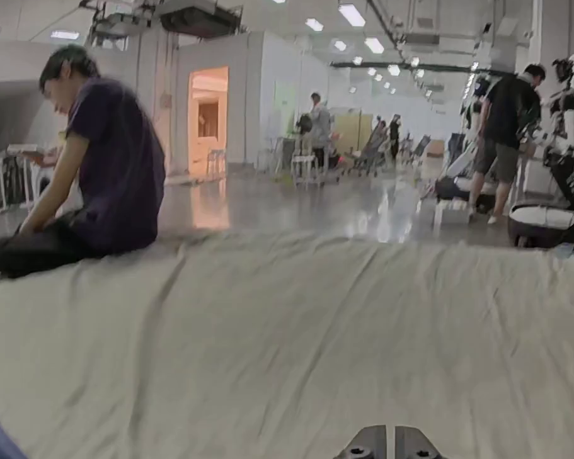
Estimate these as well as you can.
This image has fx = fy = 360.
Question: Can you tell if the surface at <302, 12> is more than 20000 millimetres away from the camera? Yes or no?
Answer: no

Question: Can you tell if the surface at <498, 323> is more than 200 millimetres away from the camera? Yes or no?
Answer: yes

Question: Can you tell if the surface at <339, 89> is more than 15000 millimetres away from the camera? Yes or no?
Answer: no

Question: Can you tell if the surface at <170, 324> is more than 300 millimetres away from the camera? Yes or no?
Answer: yes

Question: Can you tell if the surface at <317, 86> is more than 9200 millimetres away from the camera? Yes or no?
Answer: no

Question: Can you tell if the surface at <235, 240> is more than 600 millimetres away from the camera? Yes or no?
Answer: yes

